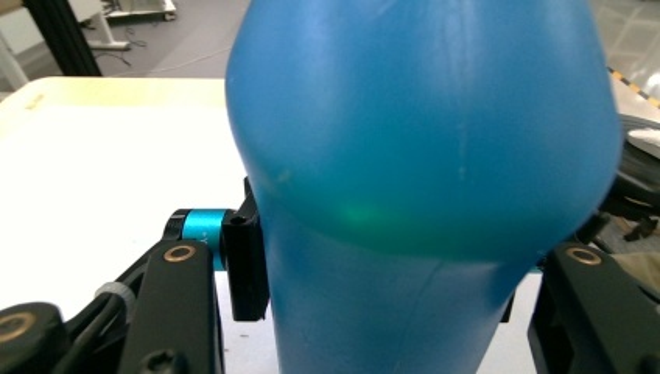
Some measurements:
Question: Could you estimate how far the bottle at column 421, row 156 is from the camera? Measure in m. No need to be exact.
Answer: 0.04 m

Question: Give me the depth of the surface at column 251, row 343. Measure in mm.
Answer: 202 mm

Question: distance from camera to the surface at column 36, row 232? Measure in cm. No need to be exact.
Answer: 26 cm

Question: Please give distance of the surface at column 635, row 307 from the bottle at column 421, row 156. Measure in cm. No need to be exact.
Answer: 5 cm

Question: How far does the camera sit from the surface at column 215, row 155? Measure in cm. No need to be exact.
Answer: 34 cm

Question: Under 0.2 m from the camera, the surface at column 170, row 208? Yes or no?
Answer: no

